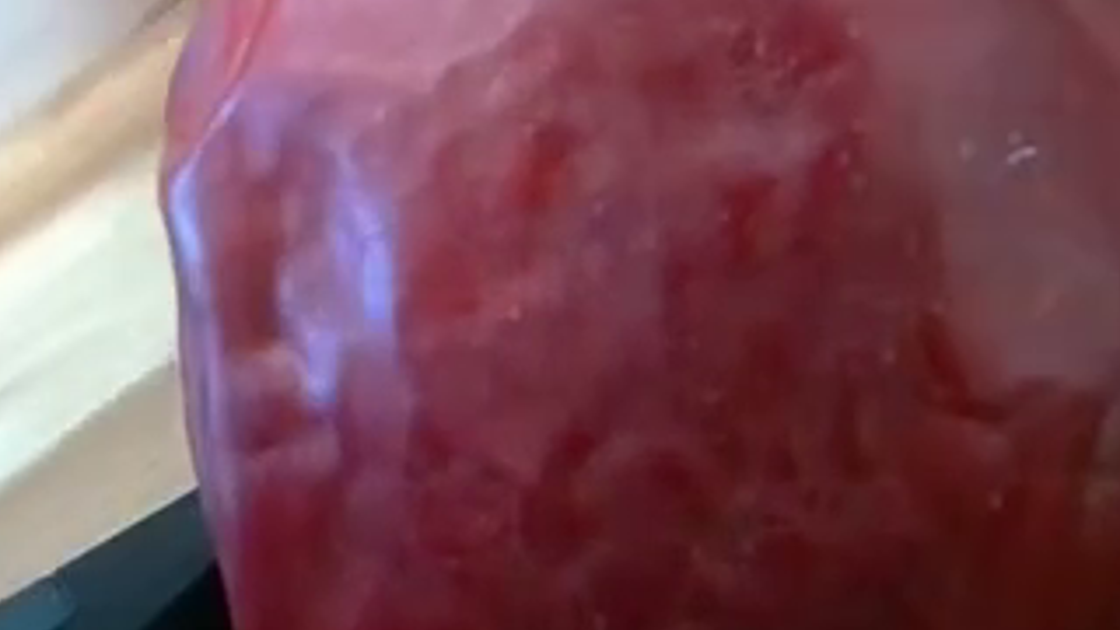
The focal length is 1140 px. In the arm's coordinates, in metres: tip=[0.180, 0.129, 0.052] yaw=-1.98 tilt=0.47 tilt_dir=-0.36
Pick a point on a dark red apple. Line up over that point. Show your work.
Dark red apple: at (719, 313)
Spot straight below the gripper: (674, 485)
Offset right in the image ≈ -0.002 m
Offset up in the image ≈ 0.011 m
Image right, in the arm's axes = (cos(yaw), sin(yaw)) = (cos(-1.98), sin(-1.98)) = (-0.398, -0.917)
Image up, in the arm's axes = (-sin(yaw), cos(yaw)) = (0.917, -0.398)
Move = offset right * image right + offset up * image up = -0.002 * (-0.398, -0.917) + 0.011 * (0.917, -0.398) = (0.011, -0.003) m
Goal = tip + move = (0.180, 0.129) + (0.011, -0.003) = (0.191, 0.126) m
Distance to move = sqrt(0.011^2 + (-0.003)^2) = 0.011 m
Lined up to begin with (within 0.02 m)? 0.011 < 0.02, so yes
